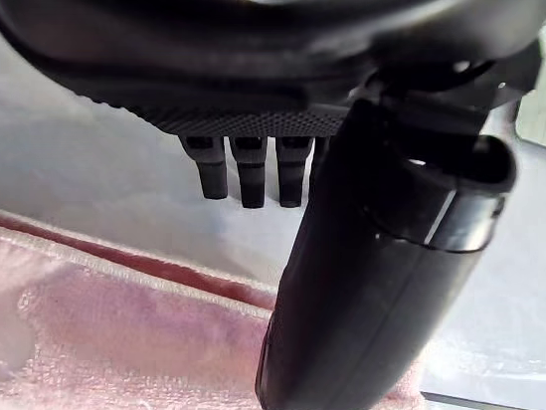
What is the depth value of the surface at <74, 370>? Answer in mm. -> It's 148 mm away.
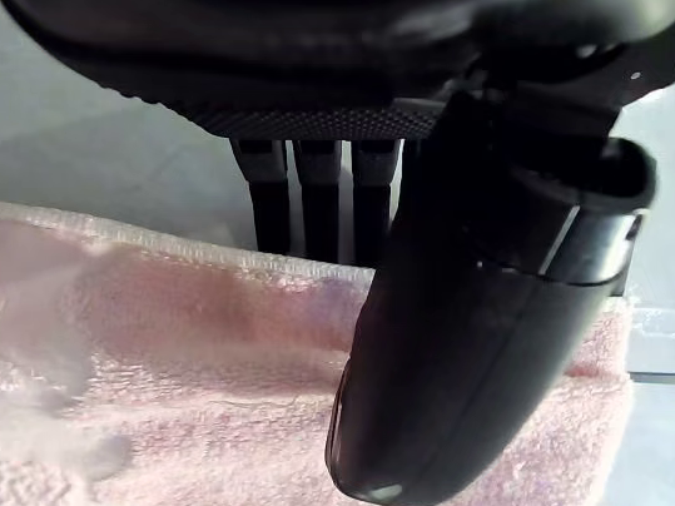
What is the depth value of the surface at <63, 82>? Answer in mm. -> It's 192 mm away.
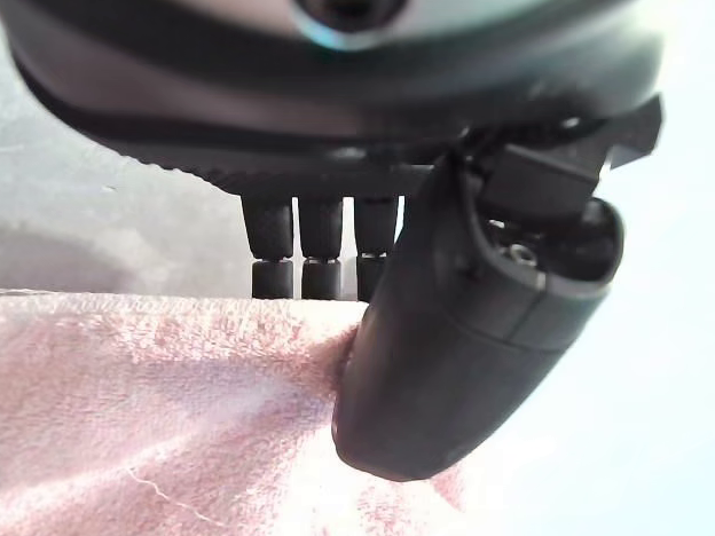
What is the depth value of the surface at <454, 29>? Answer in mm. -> It's 41 mm away.
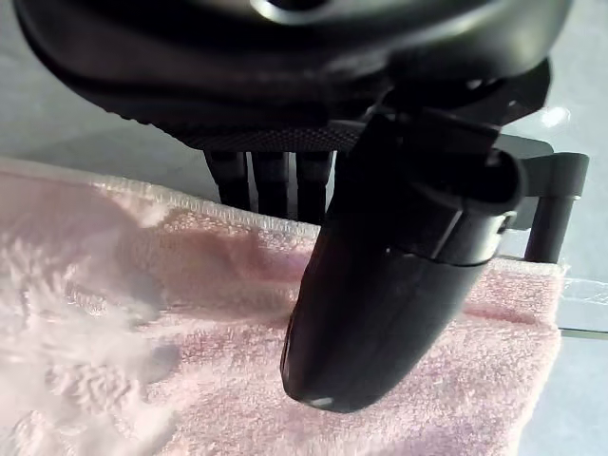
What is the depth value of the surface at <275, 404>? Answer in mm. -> It's 128 mm away.
